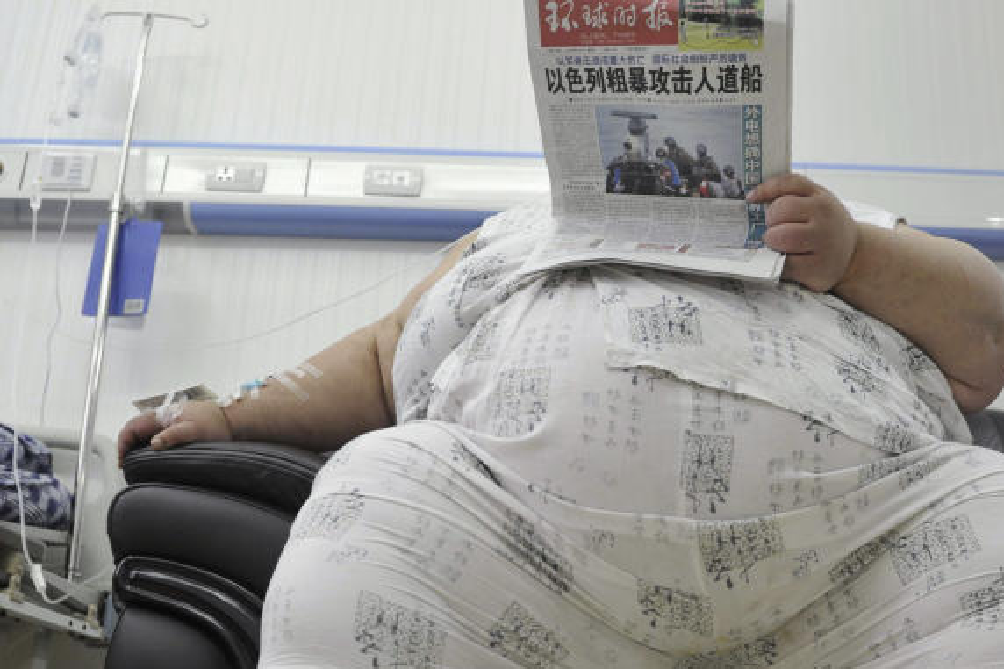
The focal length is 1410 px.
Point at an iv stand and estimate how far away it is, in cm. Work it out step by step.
Pixel: (107, 285)
Endpoints: (71, 580), (150, 11)
Size in pixels = sqrt((150 - 71)^2 + (580 - 11)^2) = 574 px
Real size ≈ 113.8 cm
Distance from the camera = focal length * real size / size in pixels = 1410 * 113.8 / 574 = 279.5 cm
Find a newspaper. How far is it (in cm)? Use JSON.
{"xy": [659, 122], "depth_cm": 157.0}
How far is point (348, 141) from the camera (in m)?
3.08
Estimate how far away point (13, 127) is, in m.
3.07
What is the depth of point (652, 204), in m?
1.60
